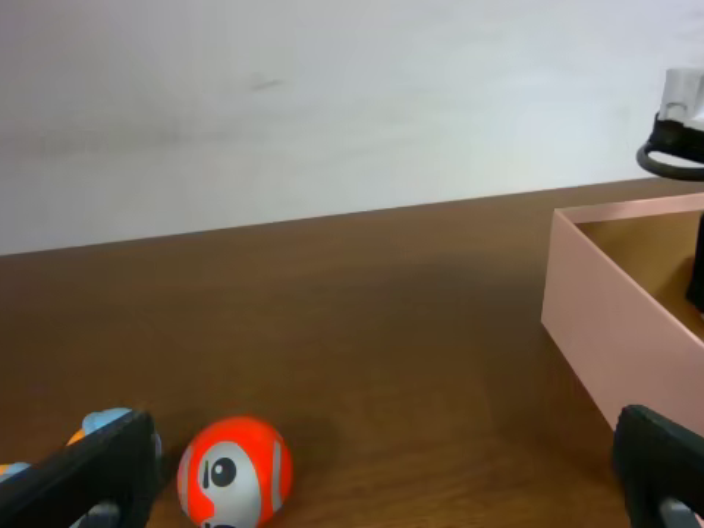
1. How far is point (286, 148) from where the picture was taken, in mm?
Close to 592 mm.
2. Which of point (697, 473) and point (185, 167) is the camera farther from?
The farther one is point (185, 167).
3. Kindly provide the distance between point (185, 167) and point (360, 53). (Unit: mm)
Looks like 249 mm.
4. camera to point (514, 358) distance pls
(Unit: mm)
Point (514, 358) sits about 352 mm away.
